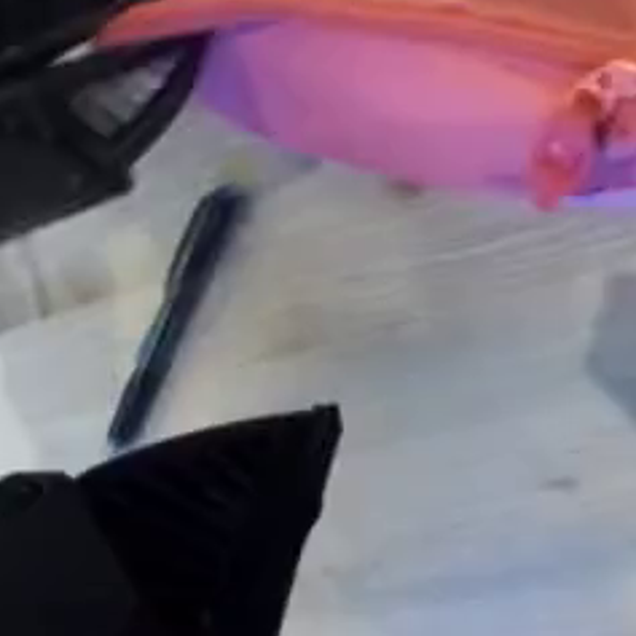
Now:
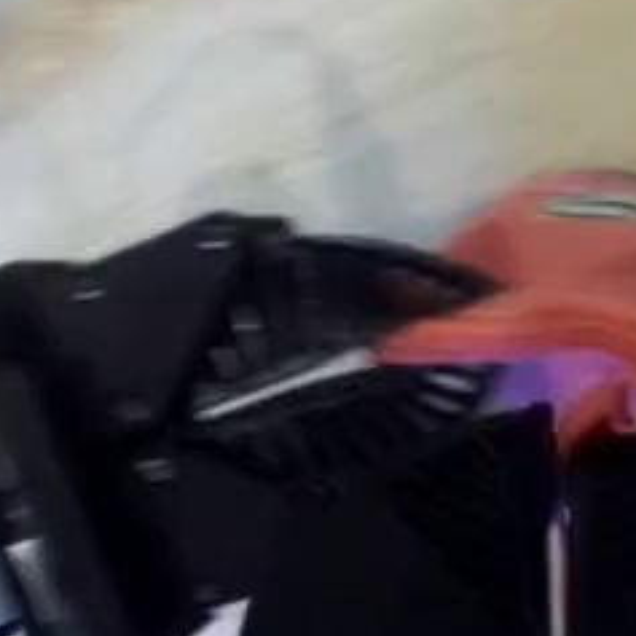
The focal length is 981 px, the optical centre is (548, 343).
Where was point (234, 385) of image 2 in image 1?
out of view
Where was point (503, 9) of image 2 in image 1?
out of view
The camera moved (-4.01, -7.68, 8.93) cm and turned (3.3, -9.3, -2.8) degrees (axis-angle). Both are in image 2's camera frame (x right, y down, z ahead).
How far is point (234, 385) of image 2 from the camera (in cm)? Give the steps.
Same point in image 1: out of view, so can't triangulate
Estimated depth ≈ 22.6 cm
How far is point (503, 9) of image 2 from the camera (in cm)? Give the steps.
Same point in image 1: out of view, so can't triangulate
Estimated depth ≈ 32.6 cm
